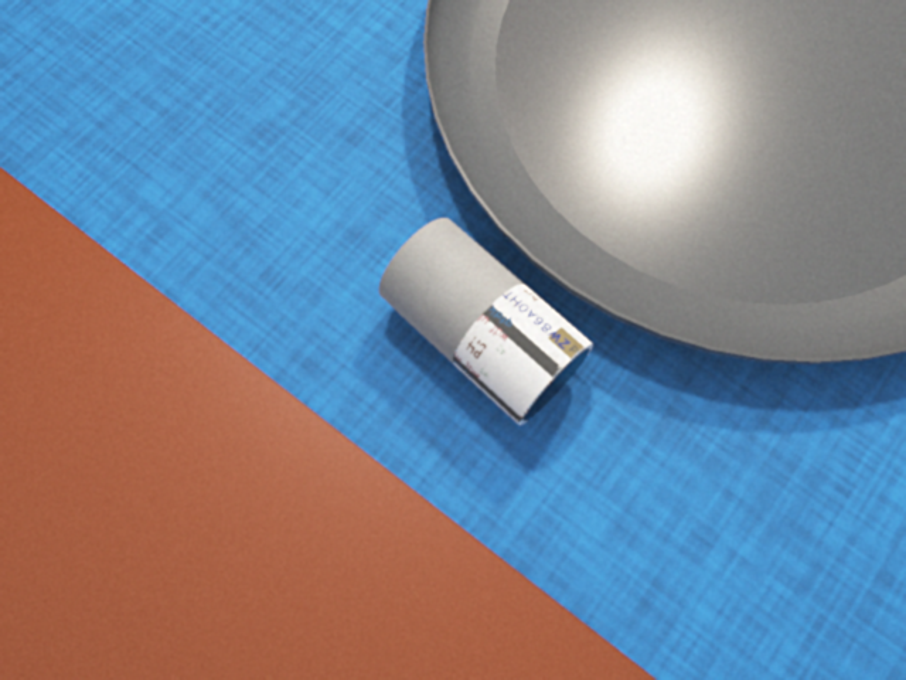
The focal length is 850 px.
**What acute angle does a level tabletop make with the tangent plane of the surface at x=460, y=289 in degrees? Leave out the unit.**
10

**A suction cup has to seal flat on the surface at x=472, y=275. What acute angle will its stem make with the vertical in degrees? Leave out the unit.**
10

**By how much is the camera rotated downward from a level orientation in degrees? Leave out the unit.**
70

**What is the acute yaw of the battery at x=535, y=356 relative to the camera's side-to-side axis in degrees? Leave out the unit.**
44

